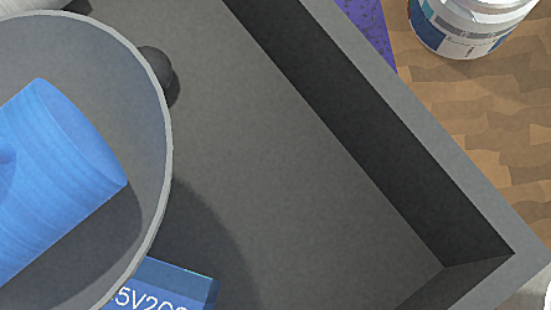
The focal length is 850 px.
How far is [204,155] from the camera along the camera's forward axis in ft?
1.887

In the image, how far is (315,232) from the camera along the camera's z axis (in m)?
0.566

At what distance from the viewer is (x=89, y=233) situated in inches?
18.07

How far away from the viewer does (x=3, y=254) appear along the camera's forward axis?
0.396 metres
